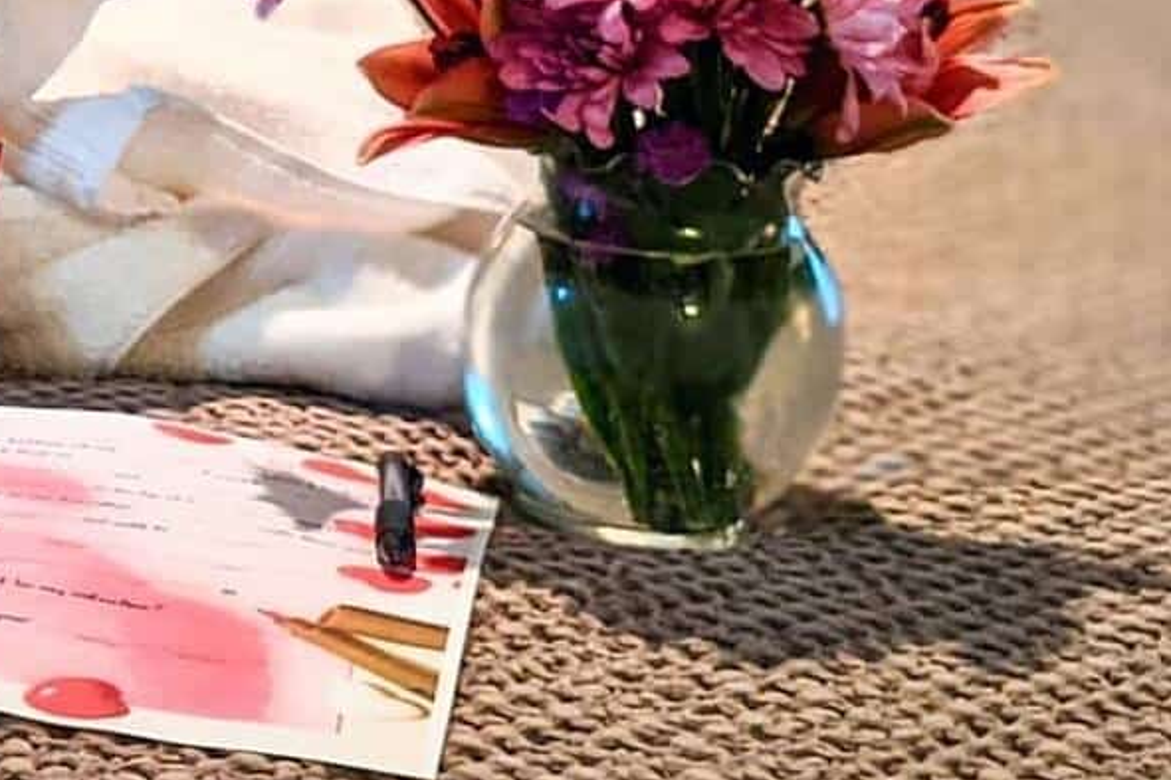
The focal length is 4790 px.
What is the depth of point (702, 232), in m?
1.523
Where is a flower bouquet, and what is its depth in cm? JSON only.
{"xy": [644, 88], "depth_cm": 147.2}
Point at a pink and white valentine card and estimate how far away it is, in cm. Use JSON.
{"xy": [68, 585], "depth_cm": 143.6}
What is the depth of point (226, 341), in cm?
166.1
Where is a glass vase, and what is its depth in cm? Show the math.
Position in the image: (652, 353)
Edge pixels: (549, 525), (765, 175)
Size in pixels = √((765 − 549)² + (525 − 175)²) = 411 px
Real size ≈ 13.2 cm
Depth = focal length × real size ÷ size in pixels = 4790 × 13.2 ÷ 411 = 153.8 cm
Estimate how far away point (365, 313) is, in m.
1.658
